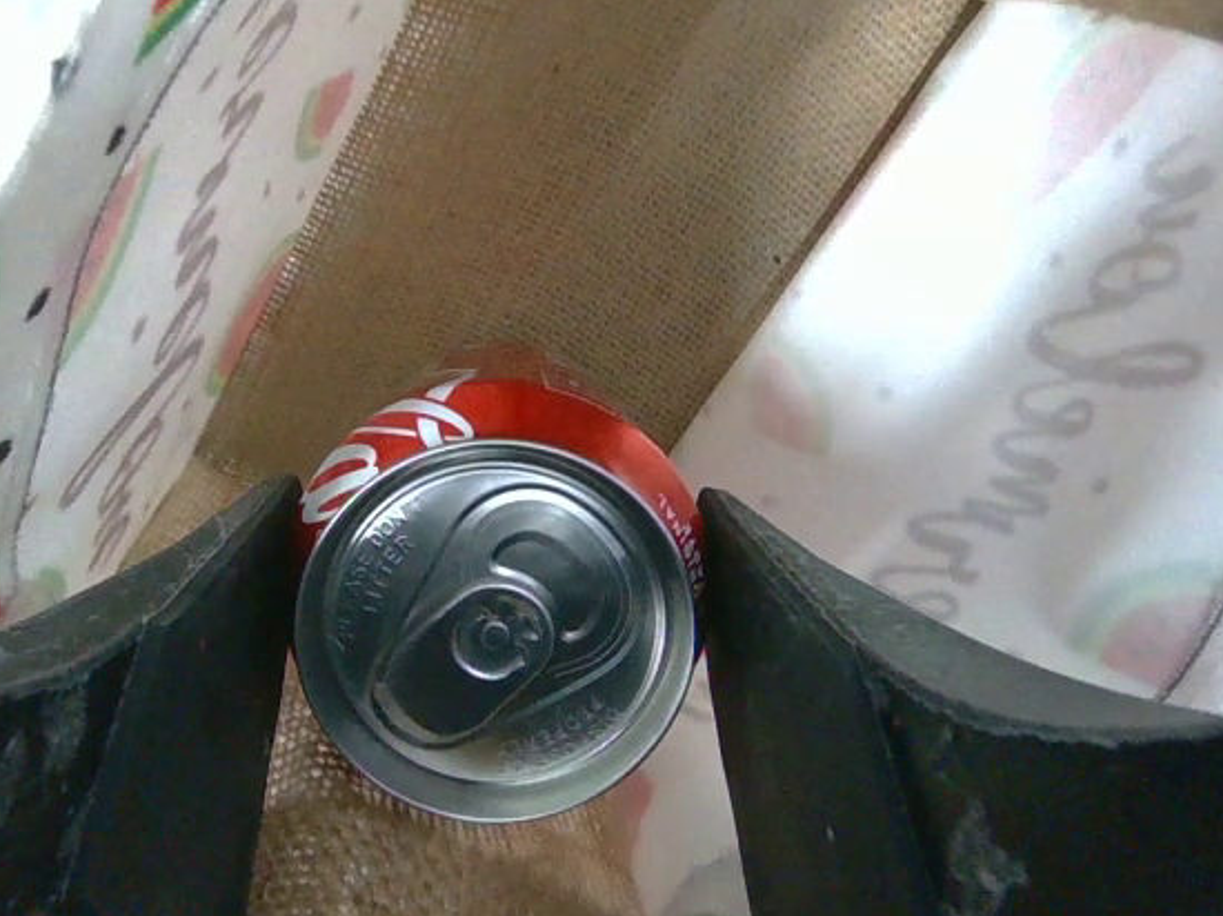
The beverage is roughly 2.4 in across.
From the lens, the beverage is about 4.6 in away.
